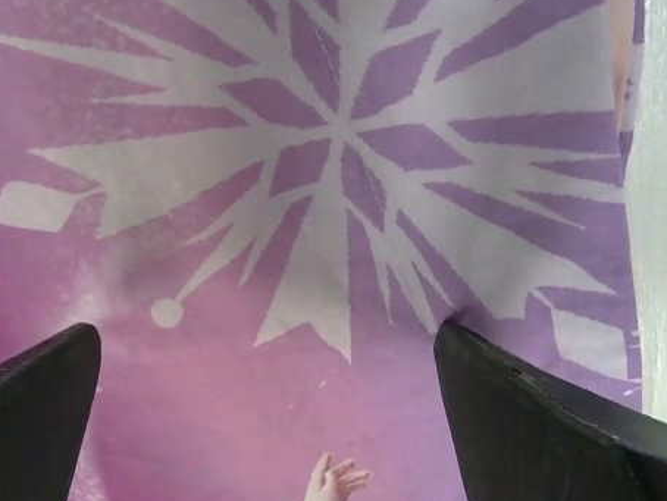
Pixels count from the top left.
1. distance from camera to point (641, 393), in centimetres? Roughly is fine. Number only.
16
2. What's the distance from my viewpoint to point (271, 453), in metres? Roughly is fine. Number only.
0.19
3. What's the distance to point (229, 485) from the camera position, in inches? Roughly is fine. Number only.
8
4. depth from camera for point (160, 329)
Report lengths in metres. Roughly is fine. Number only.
0.16
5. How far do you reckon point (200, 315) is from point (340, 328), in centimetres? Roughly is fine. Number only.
4
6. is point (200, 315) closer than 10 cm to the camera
no
